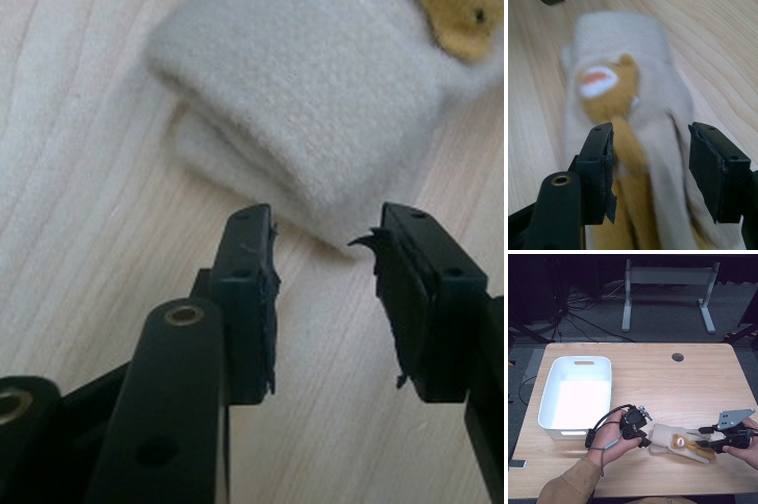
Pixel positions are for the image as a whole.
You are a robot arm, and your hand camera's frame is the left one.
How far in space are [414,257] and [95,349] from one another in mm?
98

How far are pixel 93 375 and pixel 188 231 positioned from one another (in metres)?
0.050

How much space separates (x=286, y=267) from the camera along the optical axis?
14.9cm

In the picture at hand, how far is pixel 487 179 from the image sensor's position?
0.538 feet

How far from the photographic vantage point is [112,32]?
0.506 ft

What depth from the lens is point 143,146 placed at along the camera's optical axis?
5.90 inches

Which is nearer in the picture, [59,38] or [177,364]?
[177,364]

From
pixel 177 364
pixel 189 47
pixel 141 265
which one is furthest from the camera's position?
pixel 141 265

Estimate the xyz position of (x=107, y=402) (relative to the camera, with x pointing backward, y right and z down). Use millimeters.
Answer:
(-71, -22, 23)

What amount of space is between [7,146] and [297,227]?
0.092 metres

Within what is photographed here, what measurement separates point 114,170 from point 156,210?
18mm

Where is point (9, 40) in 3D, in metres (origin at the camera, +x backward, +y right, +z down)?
(-0.150, -0.075, -0.066)

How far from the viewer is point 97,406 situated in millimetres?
70

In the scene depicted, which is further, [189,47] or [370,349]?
[370,349]

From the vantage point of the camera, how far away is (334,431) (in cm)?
14.4

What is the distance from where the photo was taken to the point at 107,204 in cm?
14.6

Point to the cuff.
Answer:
[314,116]

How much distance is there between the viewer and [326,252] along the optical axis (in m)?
0.152
